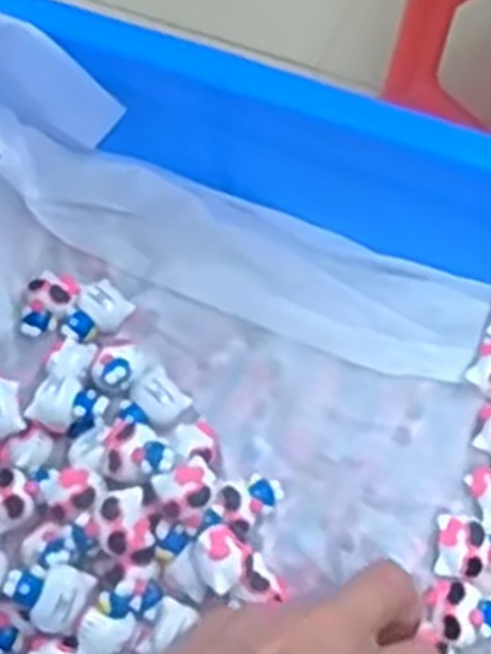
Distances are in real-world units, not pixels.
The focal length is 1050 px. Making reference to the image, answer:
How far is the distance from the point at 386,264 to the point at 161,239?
11.6 cm

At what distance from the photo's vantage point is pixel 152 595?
461 mm

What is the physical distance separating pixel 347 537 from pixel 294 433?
2.04 inches

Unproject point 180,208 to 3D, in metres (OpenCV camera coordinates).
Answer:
(-0.033, -0.061, 0.534)

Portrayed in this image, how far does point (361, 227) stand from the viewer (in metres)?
0.520

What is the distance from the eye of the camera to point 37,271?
539 millimetres

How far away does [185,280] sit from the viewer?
528 mm

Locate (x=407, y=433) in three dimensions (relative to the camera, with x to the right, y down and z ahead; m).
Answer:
(0.075, 0.048, 0.490)

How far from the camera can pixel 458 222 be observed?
0.499 m

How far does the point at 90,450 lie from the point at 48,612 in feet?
0.239

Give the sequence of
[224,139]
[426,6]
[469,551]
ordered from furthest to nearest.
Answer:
1. [426,6]
2. [224,139]
3. [469,551]

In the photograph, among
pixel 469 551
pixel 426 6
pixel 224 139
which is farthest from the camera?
pixel 426 6

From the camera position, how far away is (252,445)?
1.614 ft

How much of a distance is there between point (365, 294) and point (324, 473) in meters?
0.086

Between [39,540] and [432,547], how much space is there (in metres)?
0.169

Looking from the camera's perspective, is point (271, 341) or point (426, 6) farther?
point (426, 6)

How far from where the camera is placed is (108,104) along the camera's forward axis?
0.503 m

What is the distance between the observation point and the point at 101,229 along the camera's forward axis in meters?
0.536

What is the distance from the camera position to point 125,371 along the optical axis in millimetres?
490

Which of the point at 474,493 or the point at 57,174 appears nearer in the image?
the point at 474,493

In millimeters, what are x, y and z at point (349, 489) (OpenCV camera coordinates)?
(47, 72, 483)

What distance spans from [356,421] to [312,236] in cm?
9.5
